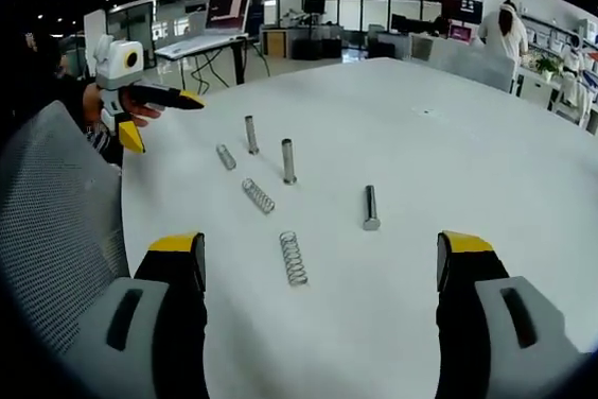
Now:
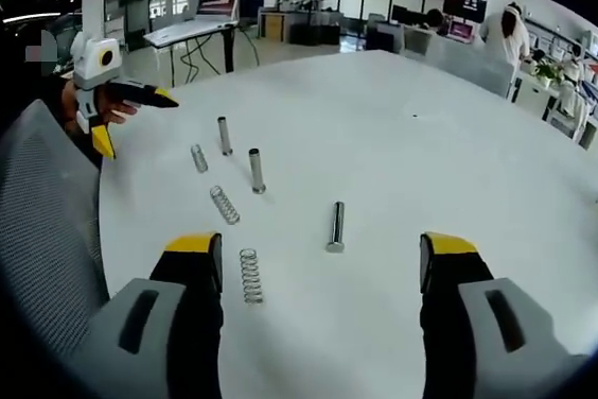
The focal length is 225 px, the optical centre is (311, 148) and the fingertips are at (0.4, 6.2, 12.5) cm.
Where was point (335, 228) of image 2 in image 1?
[370, 208]
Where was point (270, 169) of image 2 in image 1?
[298, 162]
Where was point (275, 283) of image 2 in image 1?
[314, 265]
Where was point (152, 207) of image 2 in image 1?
[182, 202]
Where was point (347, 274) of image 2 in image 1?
[383, 251]
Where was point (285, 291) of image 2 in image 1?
[325, 272]
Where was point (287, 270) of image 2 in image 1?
[328, 249]
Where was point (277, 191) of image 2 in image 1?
[307, 182]
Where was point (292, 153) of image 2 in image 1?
[317, 148]
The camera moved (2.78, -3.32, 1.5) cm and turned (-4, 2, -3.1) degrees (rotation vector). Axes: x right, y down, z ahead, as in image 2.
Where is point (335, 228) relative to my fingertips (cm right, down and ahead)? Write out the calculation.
In image 1: (370, 208)
Lens distortion: small
With the camera's turn undone = (370, 208) rotated by (4, -2, 3.1) degrees = (358, 194)
Disparity in y = 194 - 228 = -34 px
Pixels from centre = 194 - 148 = 46 px
Depth = (focal length * move down - pixels from centre * move ahead) / disparity = (225 * (-3.32) - 46 * 1.5) / (-34) = (-747 - 69) / (-34) = -816 / (-34) = 24.0 cm
Right of the camera ≈ 2.8 cm
Down from the camera ≈ 8.9 cm
Offset = (right, down, depth) - fingertips = (2.8, 8.9, 24.0) - (0.4, 6.2, 12.5) = (2.4, 2.7, 11.5) cm
Between the fingers? no
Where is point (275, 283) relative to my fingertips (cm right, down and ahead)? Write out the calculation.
In image 1: (314, 265)
Lens distortion: too large to triangulate
Depth by eye ≈ 17.9 cm
Right of the camera ≈ -3.3 cm
Down from the camera ≈ 12.5 cm
Offset = (right, down, depth) - fingertips = (-3.3, 12.5, 17.9) - (0.4, 6.2, 12.5) = (-3.7, 6.3, 5.4) cm
Between the fingers? no
